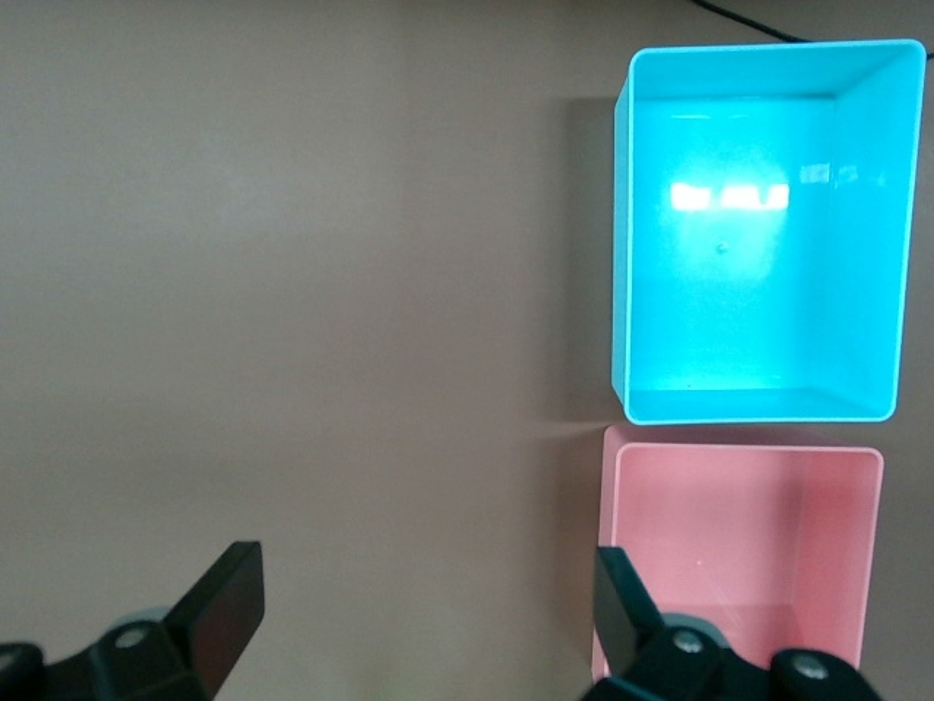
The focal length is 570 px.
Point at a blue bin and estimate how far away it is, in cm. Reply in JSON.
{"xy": [766, 159], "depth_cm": 57.1}
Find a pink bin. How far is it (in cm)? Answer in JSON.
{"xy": [745, 529], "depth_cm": 62.1}
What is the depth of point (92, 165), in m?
0.596
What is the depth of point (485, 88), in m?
0.573
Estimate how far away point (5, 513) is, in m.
0.648
